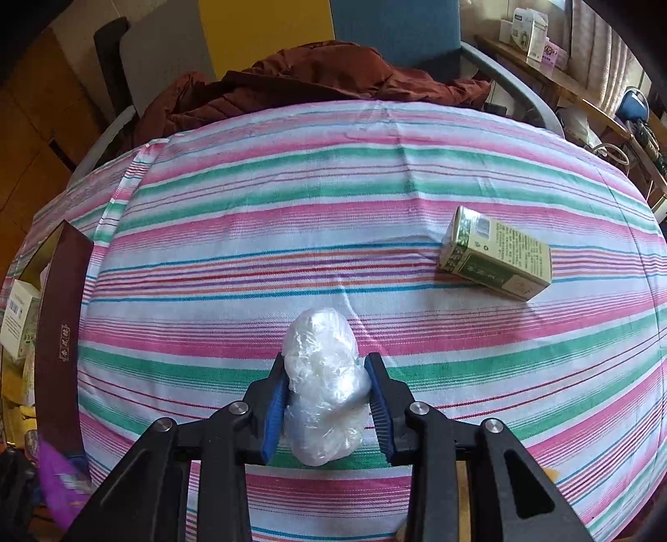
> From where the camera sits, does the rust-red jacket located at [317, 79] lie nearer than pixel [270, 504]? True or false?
False.
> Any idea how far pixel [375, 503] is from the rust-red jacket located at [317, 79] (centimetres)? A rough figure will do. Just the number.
47
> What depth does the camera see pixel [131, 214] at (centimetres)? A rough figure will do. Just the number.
21
